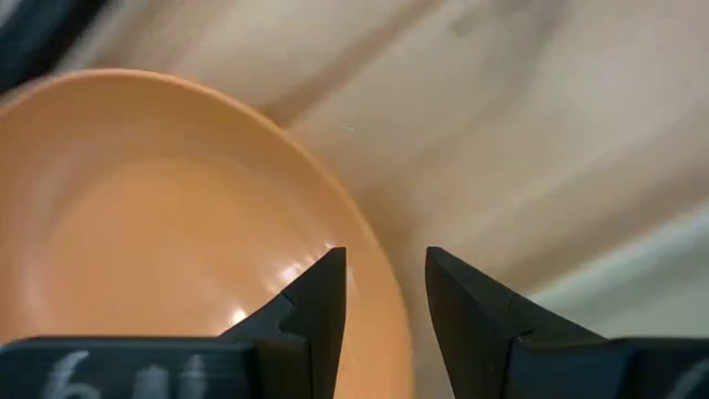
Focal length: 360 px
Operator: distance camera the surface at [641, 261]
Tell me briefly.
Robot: The surface at [641, 261] has a depth from the camera of 0.145 m.
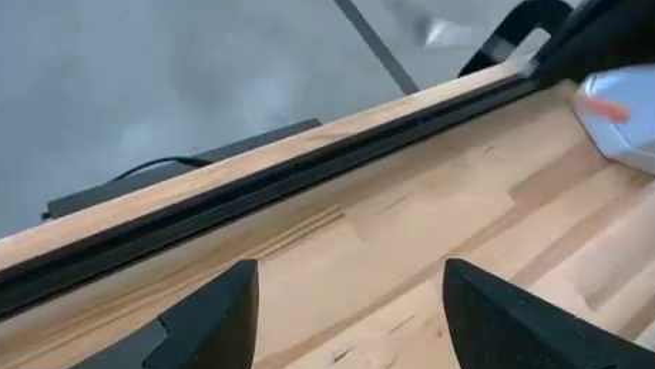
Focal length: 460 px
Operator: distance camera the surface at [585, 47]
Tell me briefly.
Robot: The surface at [585, 47] has a depth from the camera of 0.252 m.
